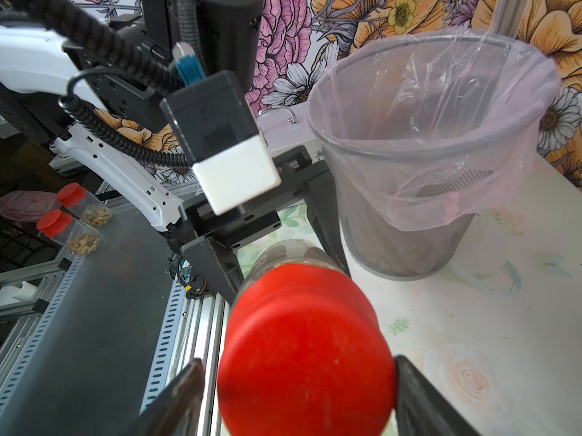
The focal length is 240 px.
- closest to lens, the spot at (541,167) or the spot at (557,389): The spot at (557,389)
- straight-line distance the spot at (232,123) to the spot at (557,389): 0.493 m
- more remote of the spot at (232,123) and the spot at (530,359): The spot at (530,359)
- straight-line distance the spot at (541,167) to the spot at (568,40): 0.213 m
- depth reading for the spot at (318,16): 0.537 m
- closer one (the spot at (367,376), the spot at (568,40)): The spot at (367,376)
